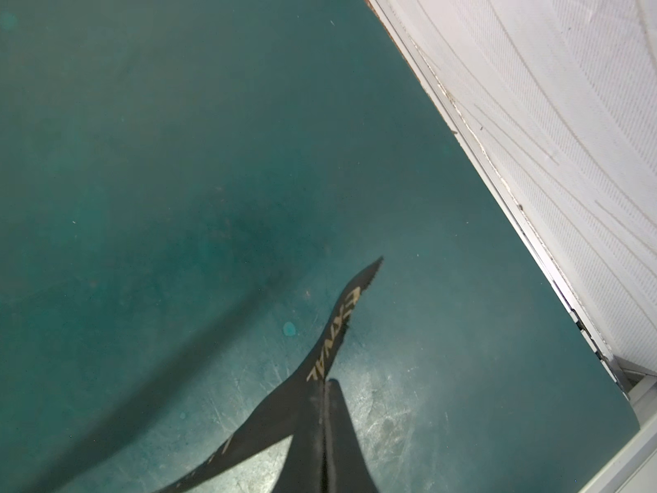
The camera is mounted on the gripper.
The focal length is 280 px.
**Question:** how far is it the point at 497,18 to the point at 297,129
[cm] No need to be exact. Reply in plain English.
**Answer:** I'd say 19 cm.

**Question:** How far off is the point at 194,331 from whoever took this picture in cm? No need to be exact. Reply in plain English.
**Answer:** 21 cm or so.

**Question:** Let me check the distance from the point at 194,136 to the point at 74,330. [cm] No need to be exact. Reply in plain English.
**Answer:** ~16 cm

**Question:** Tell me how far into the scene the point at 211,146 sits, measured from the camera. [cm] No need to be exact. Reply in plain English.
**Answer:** Approximately 23 cm.

